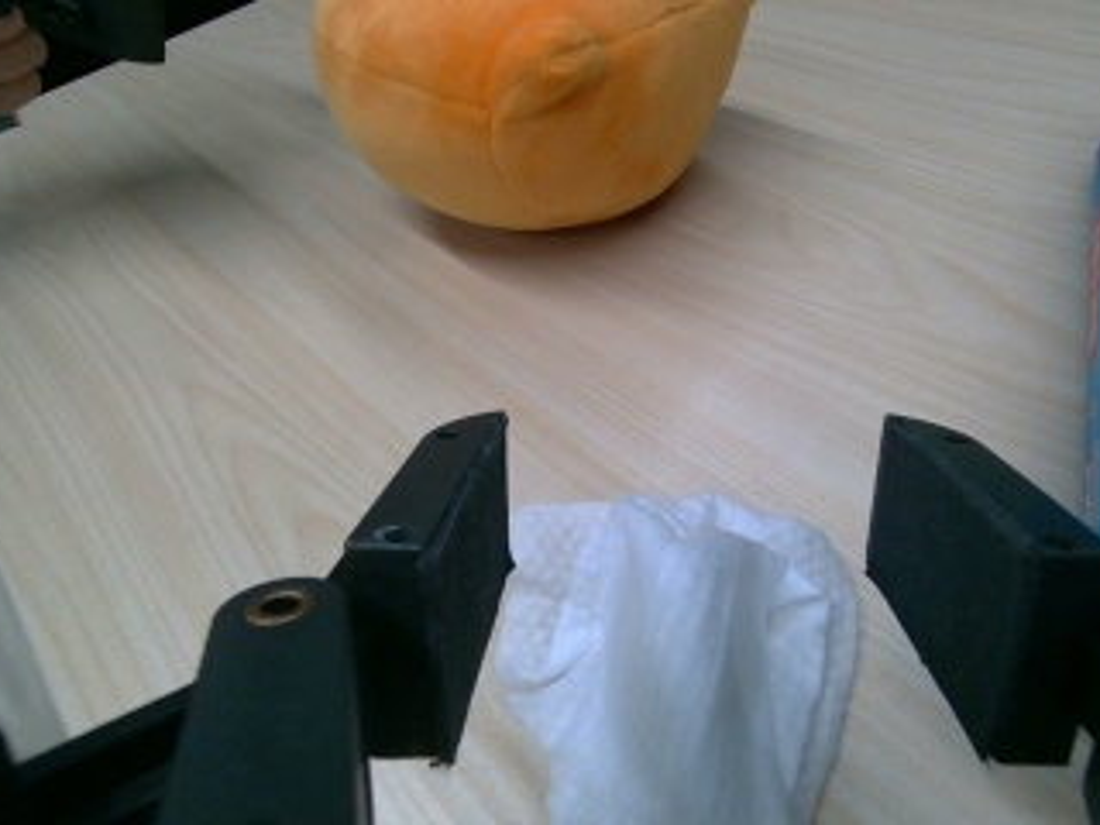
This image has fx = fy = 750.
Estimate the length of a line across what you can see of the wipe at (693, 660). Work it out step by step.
Real size: about 7.4 cm
Edges: (500, 660), (854, 660)
Apparent size = 854 - 500 = 354 px
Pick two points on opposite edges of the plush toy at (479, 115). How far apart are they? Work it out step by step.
Real size: about 12.3 cm
Edges: (335, 115), (713, 115)
Apparent size = 713 - 335 = 378 px
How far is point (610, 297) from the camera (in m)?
0.246
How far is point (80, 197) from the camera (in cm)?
36.4
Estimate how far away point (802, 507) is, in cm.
18.2
